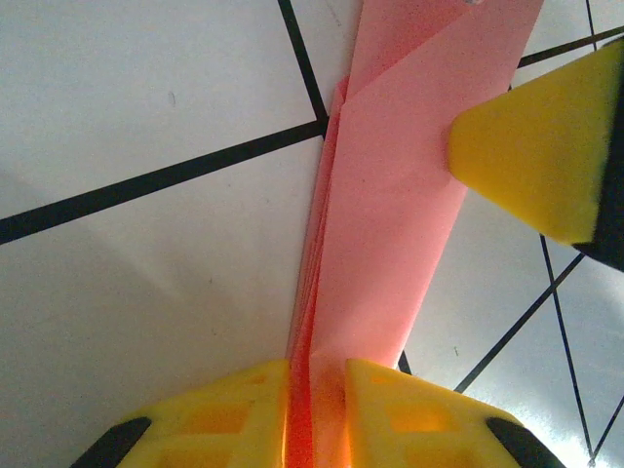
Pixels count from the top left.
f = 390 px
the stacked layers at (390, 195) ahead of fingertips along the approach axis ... 3 cm
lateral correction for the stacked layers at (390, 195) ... Right
